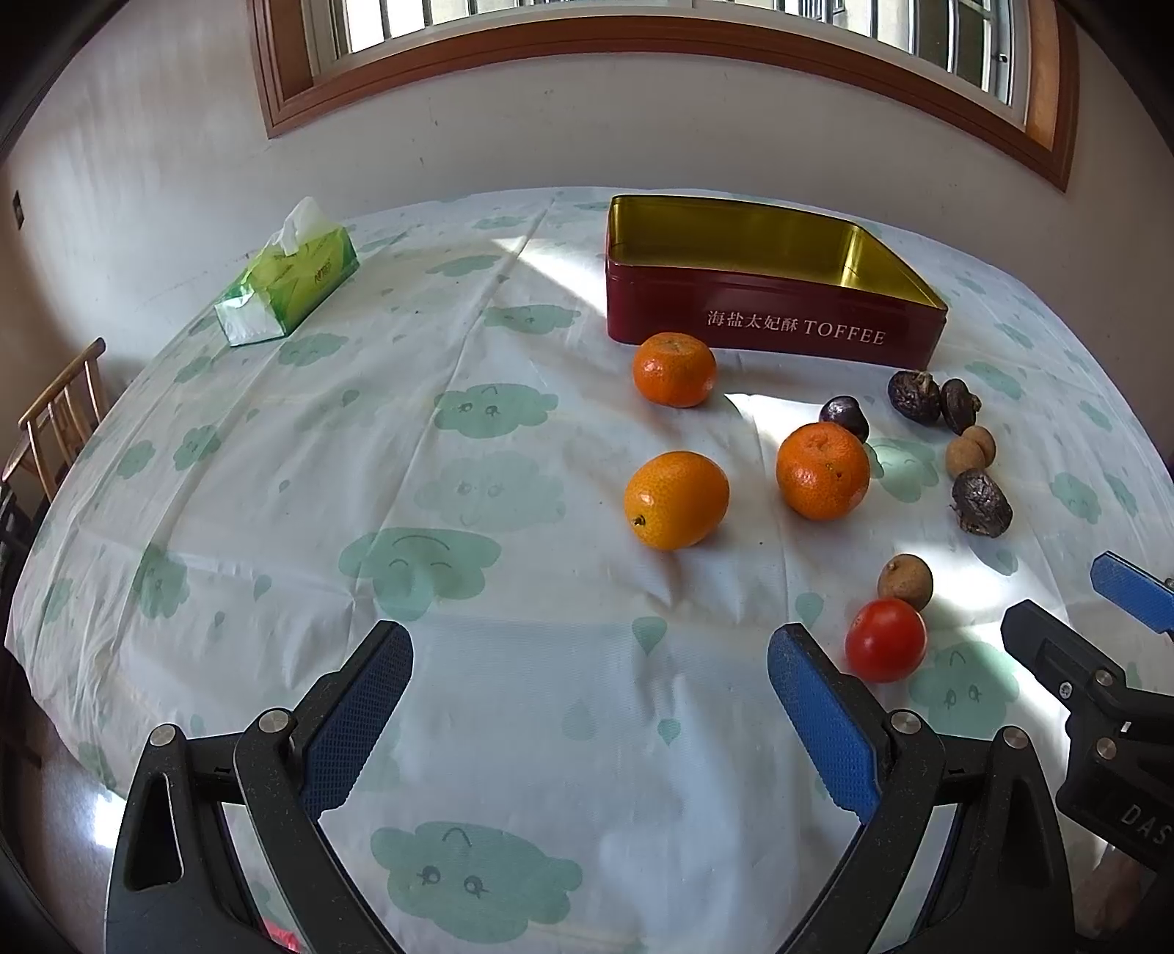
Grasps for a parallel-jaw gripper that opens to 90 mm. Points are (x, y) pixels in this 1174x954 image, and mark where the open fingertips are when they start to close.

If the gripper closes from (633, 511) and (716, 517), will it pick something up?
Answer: No

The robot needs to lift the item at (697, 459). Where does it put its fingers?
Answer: [[588, 498], [762, 532]]

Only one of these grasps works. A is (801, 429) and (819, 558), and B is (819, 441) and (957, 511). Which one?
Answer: A

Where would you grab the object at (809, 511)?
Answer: [[752, 452], [876, 522]]

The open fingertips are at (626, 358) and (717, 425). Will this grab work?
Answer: Yes

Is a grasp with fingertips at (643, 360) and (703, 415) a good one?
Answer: Yes

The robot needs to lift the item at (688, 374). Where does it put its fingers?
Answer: [[612, 379], [734, 393]]

